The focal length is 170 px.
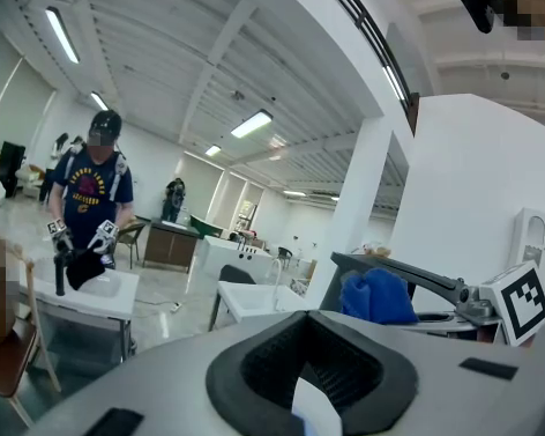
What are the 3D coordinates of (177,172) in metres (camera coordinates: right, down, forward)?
(-2.612, -1.222, 4.556)

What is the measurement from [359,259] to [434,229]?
1.55 metres

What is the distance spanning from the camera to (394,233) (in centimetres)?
180.0

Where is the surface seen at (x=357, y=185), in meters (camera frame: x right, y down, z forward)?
(0.714, -0.285, 1.362)

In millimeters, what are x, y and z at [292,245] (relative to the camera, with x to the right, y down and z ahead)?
(574, 806, 4996)

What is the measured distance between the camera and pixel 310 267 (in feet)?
15.18

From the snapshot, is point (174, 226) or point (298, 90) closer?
point (298, 90)

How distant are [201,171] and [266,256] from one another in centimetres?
300.6

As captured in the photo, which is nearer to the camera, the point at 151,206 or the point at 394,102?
the point at 394,102

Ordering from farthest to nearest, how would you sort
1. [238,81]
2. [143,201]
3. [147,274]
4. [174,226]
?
[143,201] → [174,226] → [147,274] → [238,81]

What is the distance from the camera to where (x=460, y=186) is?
1302mm

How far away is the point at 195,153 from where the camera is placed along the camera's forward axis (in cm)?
470.0

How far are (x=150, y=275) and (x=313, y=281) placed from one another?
2.32m

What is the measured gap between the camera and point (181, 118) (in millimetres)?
3609

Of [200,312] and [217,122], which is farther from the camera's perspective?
[217,122]

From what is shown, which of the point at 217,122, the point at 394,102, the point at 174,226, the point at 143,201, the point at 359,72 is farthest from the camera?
the point at 143,201

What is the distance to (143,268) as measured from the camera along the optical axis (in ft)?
7.82

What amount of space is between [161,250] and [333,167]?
351.1 cm

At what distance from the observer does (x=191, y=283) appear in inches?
100.64

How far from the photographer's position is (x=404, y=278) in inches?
22.42

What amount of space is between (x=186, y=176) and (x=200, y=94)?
2691 millimetres

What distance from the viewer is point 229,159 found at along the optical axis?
510.0cm

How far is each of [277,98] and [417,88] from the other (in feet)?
8.23
